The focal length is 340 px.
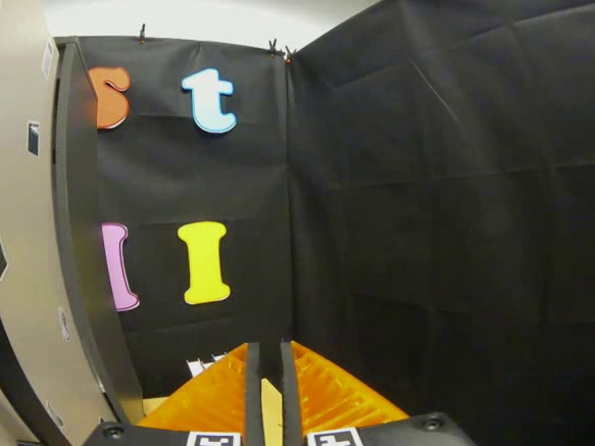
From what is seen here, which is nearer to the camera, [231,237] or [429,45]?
[429,45]

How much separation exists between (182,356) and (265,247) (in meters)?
0.498

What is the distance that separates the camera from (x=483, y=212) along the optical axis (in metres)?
0.622

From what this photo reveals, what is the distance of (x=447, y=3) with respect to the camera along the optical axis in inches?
22.68

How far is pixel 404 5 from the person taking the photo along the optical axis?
67.2 cm

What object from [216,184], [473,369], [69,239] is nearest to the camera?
[69,239]

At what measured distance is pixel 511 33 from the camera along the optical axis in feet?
1.572

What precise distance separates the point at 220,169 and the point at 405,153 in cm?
56.8

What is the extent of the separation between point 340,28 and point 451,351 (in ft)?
3.665

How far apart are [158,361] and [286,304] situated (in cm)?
48.6

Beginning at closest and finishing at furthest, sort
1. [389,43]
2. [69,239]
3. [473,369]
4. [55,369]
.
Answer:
[55,369] → [69,239] → [473,369] → [389,43]

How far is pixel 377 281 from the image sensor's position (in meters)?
0.874

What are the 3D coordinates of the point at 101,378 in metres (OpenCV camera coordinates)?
(-0.270, 0.263, 0.361)

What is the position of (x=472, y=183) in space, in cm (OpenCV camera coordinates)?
(38.1, -8.9, 63.7)

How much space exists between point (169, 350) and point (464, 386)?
0.846 m

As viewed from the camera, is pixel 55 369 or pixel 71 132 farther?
pixel 71 132

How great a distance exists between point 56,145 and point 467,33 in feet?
2.764

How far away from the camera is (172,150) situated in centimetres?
92.7

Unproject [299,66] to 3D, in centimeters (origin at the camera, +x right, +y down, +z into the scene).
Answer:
(2.0, -65.7, 109.7)

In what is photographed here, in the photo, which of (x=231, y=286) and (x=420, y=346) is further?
(x=231, y=286)

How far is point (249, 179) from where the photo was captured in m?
1.062

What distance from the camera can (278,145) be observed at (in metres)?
1.123

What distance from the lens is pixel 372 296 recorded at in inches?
35.14
